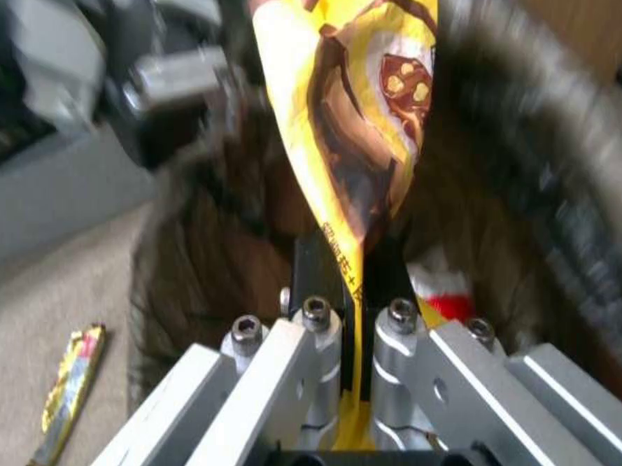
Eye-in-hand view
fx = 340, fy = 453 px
Prompt: What depth would a depth sensor at the camera report for pixel x=78, y=296?
a. 43.0 cm
b. 75.7 cm
c. 24.5 cm
Response: b. 75.7 cm

Prompt: How much distance separates the camera from pixel x=177, y=329?
a. 16.6 cm
b. 57.1 cm
c. 37.8 cm
d. 25.1 cm
Response: d. 25.1 cm

Prompt: Estimate how far from the lens pixel x=97, y=158 is.
a. 137.5 cm
b. 66.7 cm
c. 32.4 cm
Response: b. 66.7 cm

